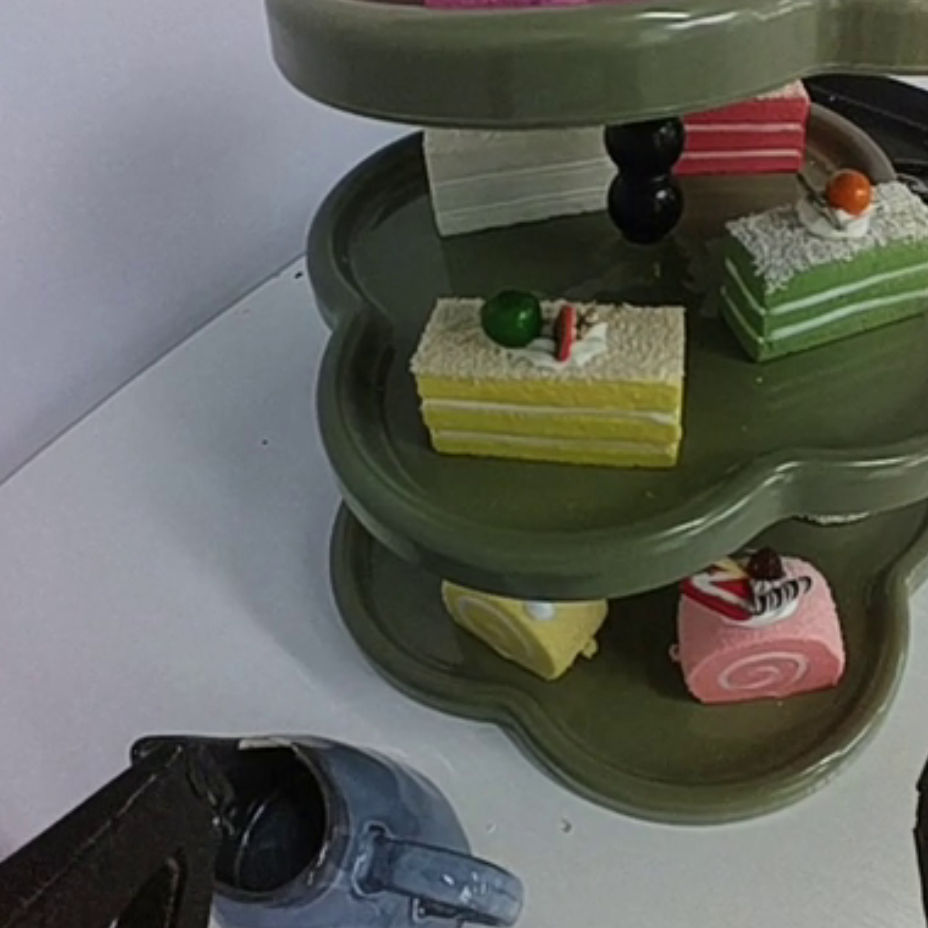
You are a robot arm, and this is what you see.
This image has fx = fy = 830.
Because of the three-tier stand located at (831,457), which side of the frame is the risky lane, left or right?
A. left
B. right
B

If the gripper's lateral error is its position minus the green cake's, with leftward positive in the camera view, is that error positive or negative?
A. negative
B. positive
B

